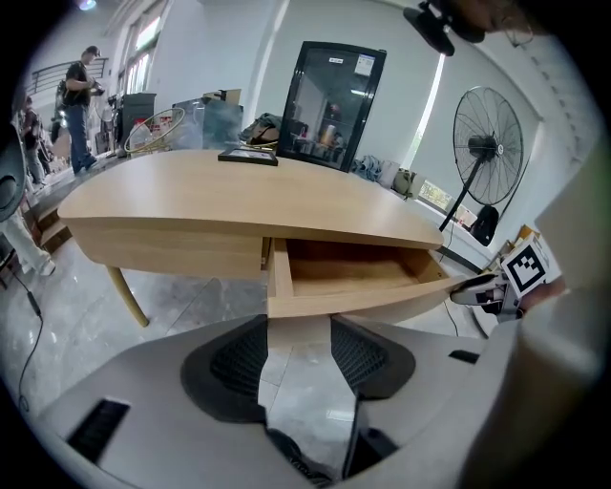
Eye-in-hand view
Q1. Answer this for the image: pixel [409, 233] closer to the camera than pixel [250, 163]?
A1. Yep

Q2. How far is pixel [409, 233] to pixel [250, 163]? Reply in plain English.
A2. That's roughly 38.4 cm.

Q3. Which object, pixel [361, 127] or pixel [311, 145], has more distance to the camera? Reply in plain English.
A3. Pixel [311, 145], it's more distant.

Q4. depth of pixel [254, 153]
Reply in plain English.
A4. Approximately 39.9 cm.

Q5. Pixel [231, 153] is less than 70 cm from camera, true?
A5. Yep

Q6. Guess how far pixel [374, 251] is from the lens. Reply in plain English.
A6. Close to 33.2 cm.

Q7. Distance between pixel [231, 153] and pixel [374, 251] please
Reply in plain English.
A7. About 46.5 cm, straight-line.

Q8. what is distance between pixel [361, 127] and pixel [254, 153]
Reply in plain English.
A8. It's about 47.0 cm.

